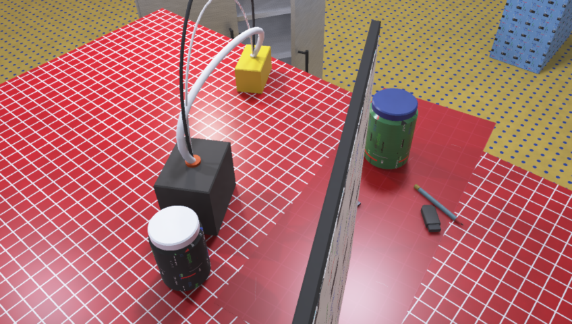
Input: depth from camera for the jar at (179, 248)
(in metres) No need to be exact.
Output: about 0.64 m
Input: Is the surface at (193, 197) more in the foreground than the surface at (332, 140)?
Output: yep
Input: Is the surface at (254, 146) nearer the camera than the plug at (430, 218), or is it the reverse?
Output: the plug at (430, 218)
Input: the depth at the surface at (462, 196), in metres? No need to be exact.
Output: about 0.84 m
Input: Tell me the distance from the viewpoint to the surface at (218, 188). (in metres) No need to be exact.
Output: about 0.75 m
